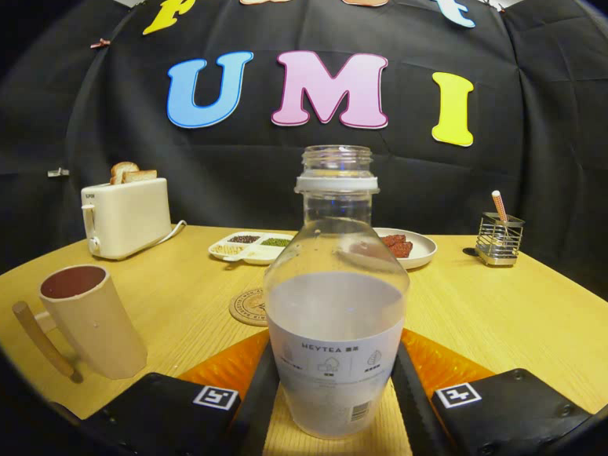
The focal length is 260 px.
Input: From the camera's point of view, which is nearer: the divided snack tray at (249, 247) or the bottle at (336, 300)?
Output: The bottle
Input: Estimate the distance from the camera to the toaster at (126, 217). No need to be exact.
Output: 424 millimetres
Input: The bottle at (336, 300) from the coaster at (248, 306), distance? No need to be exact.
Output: 204 millimetres
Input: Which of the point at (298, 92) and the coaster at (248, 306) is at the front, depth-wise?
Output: The coaster at (248, 306)
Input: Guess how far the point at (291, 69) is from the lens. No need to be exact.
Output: 617 millimetres
